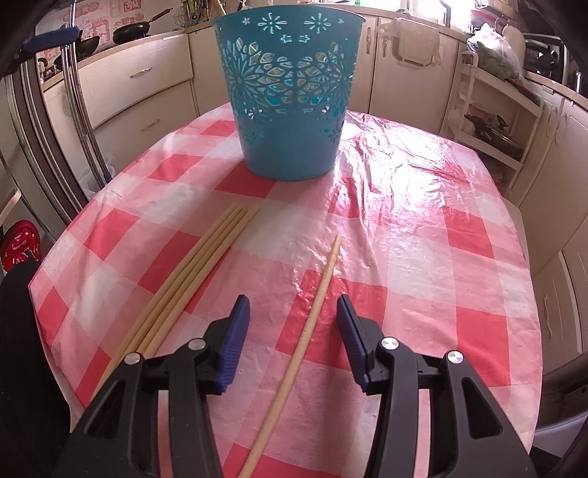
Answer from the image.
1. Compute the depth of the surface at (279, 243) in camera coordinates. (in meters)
0.159
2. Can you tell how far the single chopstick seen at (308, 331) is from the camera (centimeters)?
11.7
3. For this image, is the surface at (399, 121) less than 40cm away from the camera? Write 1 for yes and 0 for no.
0
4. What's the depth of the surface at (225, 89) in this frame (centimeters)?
107.8
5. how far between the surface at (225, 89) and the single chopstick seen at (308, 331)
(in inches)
56.9
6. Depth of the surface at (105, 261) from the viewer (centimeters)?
14.5
